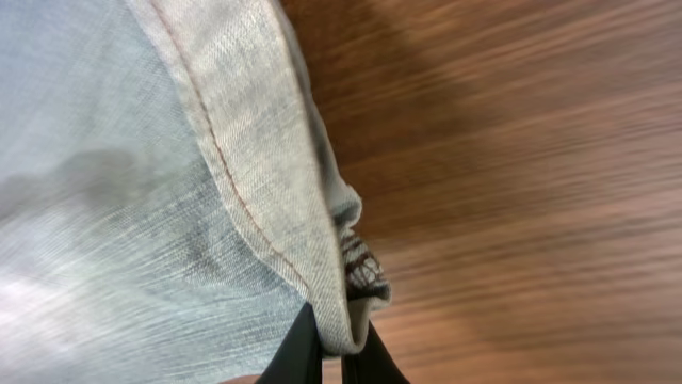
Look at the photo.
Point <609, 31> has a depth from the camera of 3 in.
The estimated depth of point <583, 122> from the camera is 4 in.
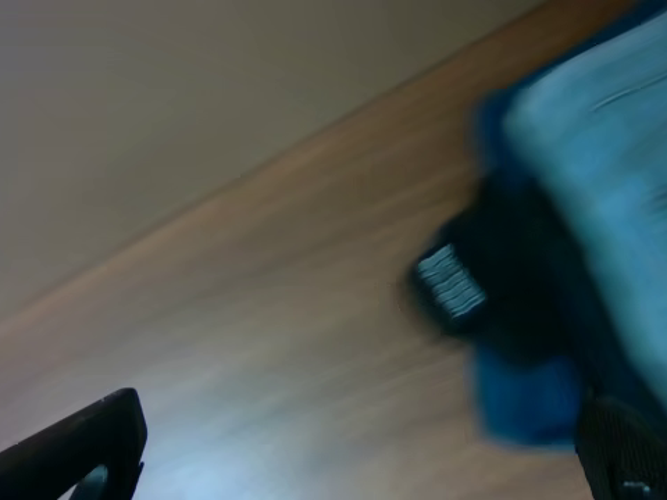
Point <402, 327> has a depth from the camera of 14 in.
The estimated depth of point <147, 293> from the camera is 18 in.
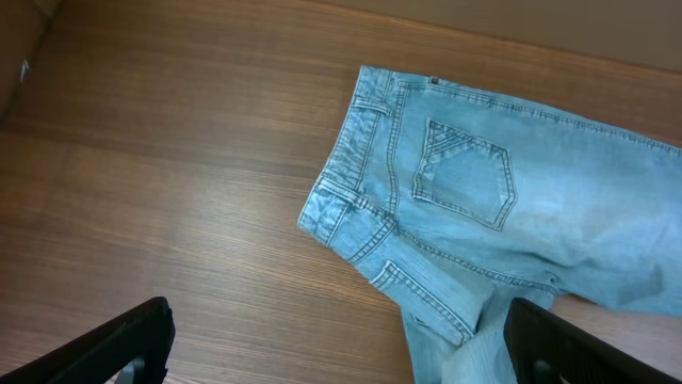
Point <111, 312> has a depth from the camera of 15 in.
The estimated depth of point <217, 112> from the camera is 18 in.
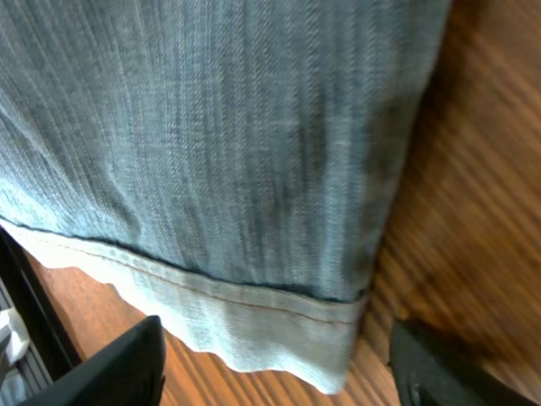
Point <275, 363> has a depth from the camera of 5 in.
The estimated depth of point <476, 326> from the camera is 3 in.
